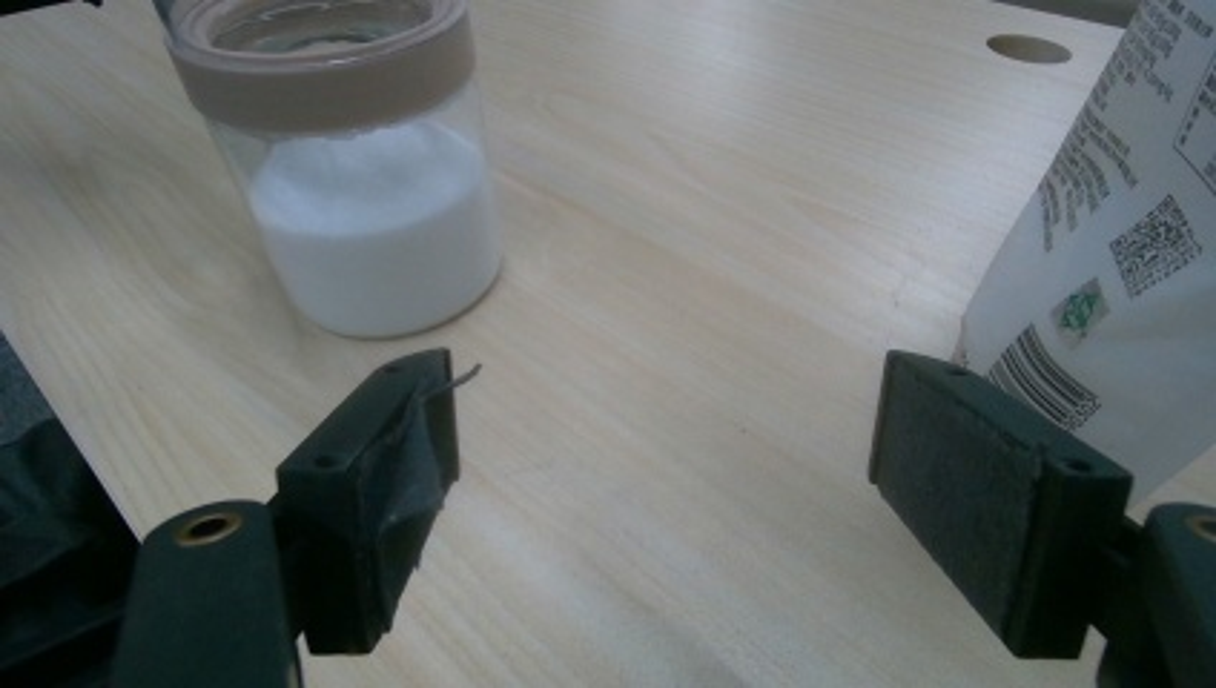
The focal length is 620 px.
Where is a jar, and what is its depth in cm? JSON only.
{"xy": [331, 90], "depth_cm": 14.9}
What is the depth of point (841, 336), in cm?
21.3
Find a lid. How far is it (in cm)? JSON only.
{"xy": [293, 64], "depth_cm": 14.4}
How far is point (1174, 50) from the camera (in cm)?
12.9
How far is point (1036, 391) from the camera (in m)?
0.15
